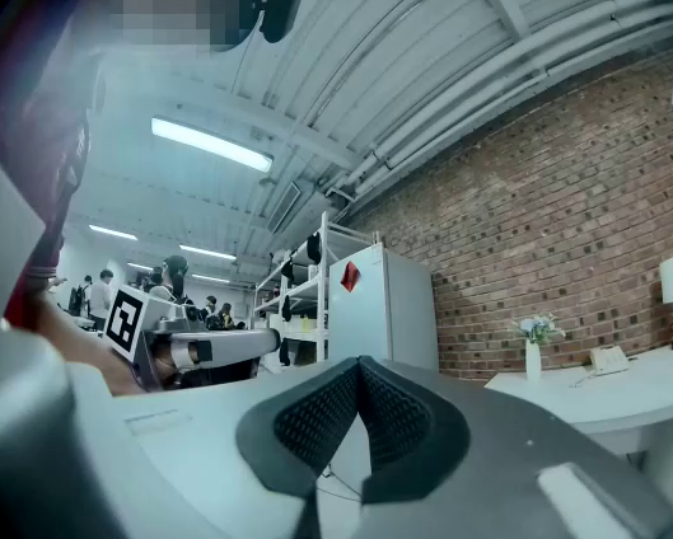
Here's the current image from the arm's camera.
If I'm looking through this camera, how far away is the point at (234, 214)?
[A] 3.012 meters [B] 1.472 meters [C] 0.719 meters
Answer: A
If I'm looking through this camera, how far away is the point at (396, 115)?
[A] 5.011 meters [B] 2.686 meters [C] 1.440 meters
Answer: C
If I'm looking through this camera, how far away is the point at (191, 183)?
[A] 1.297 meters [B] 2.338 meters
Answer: B
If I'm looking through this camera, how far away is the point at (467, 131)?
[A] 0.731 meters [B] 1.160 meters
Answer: B
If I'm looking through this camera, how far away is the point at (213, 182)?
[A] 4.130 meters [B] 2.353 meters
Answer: B
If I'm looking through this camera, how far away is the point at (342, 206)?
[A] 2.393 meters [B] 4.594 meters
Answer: A
